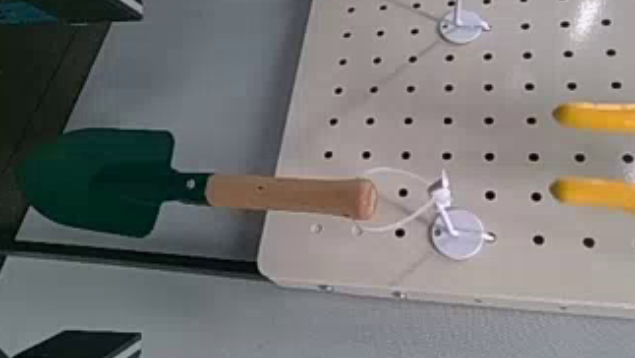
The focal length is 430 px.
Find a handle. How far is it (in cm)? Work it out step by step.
Position in the image: (343, 199)
Endpoints: (291, 211), (292, 179)
Size in the image = sqrt((292 - 291)**2 + (211 - 179)**2) = 32 px
Real size ~ 1.6 cm
Distance from the camera = focal length * real size / size in the image = 430 * 1.6 / 32 = 21.5 cm
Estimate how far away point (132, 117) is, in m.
0.42
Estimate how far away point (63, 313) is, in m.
0.34
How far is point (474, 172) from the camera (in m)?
0.29
